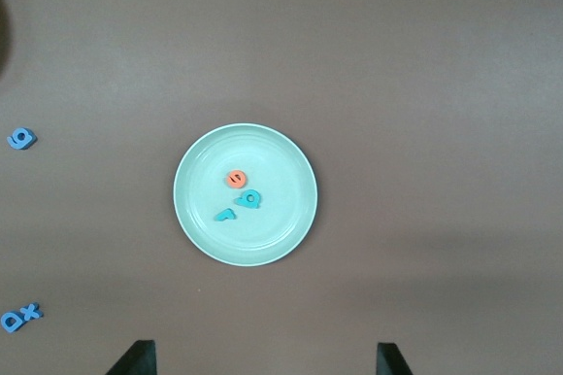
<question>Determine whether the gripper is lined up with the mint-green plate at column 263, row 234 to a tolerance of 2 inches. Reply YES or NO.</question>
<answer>YES.</answer>
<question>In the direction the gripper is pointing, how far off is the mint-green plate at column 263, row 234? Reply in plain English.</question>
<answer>Moving straight along its axis, the tool tip reaches the level of the mint-green plate at column 263, row 234 after 15.1 inches.</answer>
